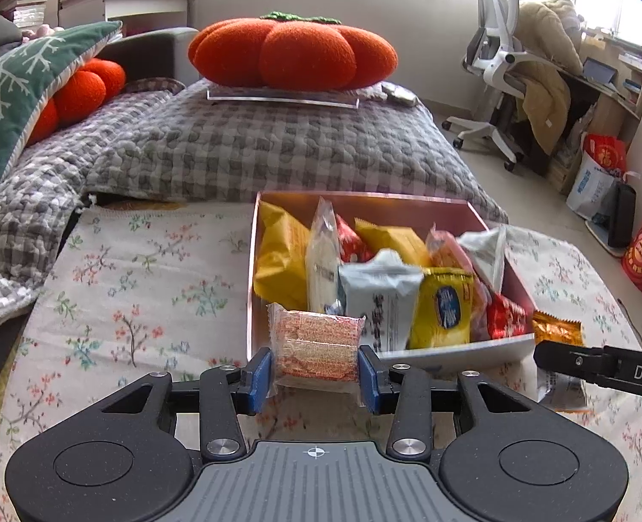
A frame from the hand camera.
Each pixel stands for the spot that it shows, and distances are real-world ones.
Question: Straight-line distance, the point at (209,73) to the point at (331,355)? Round it.
Answer: Approx. 18 inches

Question: Would you say the point at (130,38) is behind the point at (331,355), depth-wise, from the camera's view?
Answer: Yes

Question: Measure how far the point at (512,47) and the point at (220,139) are from each other. Round it.
Answer: Approx. 62 inches

Question: Distance of the point at (114,112) from camera < 29 inches?
Answer: Yes

